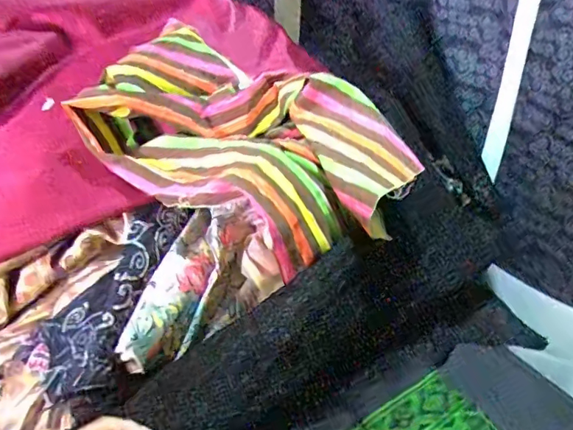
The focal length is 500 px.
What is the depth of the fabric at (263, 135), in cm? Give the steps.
Edge pixels: (112, 64), (389, 239)
Physical size ≈ 35.8 cm
Apparent size = √((389 − 112)² + (239 − 64)²) = 328 px
Depth = focal length × physical size ÷ apparent size = 500 × 35.8 ÷ 328 = 54.6 cm
